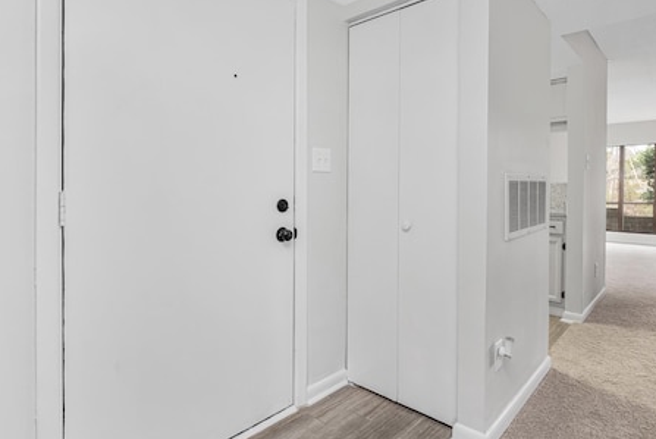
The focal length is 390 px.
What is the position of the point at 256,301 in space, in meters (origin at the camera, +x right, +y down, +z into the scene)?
(-0.33, 0.38, 1.94)

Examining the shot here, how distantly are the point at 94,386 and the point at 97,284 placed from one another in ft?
1.18

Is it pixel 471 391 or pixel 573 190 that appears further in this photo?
pixel 573 190

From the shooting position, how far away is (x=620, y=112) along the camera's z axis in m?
6.09

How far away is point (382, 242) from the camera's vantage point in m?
2.15

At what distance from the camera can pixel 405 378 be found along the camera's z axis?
6.88 ft

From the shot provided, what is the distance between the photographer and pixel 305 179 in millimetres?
2084

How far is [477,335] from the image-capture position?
1.72 m

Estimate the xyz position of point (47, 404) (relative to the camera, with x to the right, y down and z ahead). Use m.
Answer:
(-0.90, 0.59, 1.43)

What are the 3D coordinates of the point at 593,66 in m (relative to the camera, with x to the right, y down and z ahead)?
(2.39, -1.37, 3.15)

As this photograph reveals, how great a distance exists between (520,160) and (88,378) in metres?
2.05

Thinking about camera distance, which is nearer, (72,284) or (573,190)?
(72,284)

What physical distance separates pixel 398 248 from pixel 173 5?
4.95ft

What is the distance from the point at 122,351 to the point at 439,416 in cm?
146

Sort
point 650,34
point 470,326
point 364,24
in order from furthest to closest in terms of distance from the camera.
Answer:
1. point 650,34
2. point 364,24
3. point 470,326

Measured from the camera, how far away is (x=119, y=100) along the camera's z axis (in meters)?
1.48

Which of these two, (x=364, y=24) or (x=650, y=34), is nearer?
(x=364, y=24)

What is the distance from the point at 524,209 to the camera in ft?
6.42

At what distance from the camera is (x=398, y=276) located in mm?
2088

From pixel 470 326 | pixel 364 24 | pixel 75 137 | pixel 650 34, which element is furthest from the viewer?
pixel 650 34

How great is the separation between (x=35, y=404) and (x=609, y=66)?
516 centimetres

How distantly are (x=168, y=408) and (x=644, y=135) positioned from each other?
908 cm

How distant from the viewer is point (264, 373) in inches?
79.1
